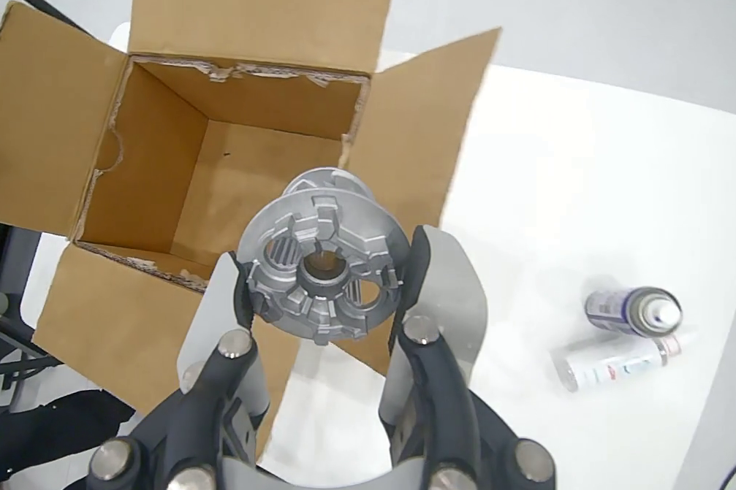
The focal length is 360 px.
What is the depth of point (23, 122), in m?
0.365
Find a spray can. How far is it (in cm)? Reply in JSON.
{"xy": [650, 312], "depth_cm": 27.9}
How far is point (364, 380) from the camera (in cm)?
43.5
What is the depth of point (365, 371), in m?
0.437
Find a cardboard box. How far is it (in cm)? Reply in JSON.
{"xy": [247, 79], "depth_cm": 38.5}
